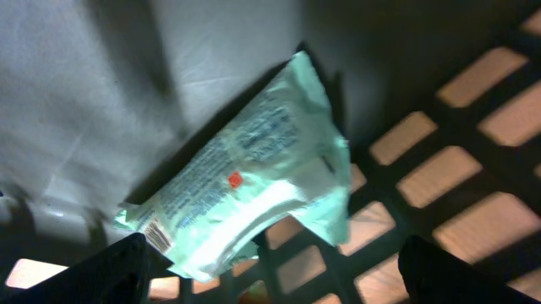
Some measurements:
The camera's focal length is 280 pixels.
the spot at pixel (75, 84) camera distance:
0.104 metres
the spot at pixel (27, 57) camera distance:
0.096 metres
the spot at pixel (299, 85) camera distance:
0.113 metres
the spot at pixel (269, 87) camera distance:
0.114 metres
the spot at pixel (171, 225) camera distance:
0.121 metres
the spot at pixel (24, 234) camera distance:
0.139 metres
